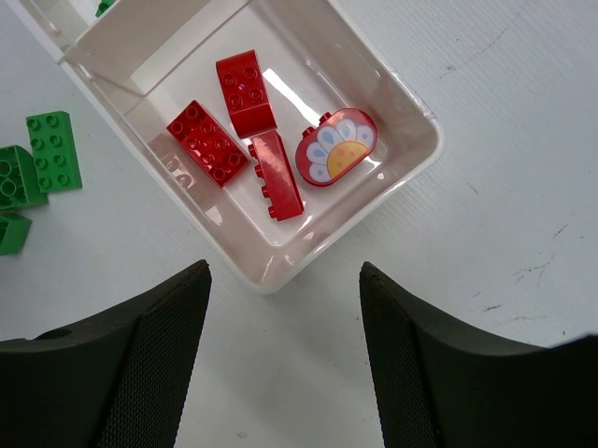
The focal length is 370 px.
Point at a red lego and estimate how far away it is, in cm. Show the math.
Position in the image: (239, 75)
Endpoints: (225, 101), (264, 89)
Apparent span = sqrt((264 - 225)^2 + (101 - 89)^2) = 41 px
Physical span: about 3.1 cm
Distance from the camera = focal length * physical span / apparent span = 370 * 3.1 / 41 = 28.0 cm
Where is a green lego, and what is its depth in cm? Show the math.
Position in the image: (50, 133)
Endpoints: (47, 114), (61, 191)
Apparent span = sqrt((61 - 47)^2 + (191 - 114)^2) = 78 px
Physical span: about 6.3 cm
Distance from the camera = focal length * physical span / apparent span = 370 * 6.3 / 78 = 29.9 cm
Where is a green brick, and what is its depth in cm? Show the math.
Position in the image: (20, 189)
Endpoints: (23, 149), (23, 207)
Apparent span = 207 - 149 = 58 px
Physical span: about 4.7 cm
Distance from the camera = focal length * physical span / apparent span = 370 * 4.7 / 58 = 30.0 cm
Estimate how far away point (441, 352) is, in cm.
6.5
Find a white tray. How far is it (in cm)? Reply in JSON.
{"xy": [142, 60], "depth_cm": 29.0}
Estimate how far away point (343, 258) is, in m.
0.298
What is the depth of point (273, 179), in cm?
26.6
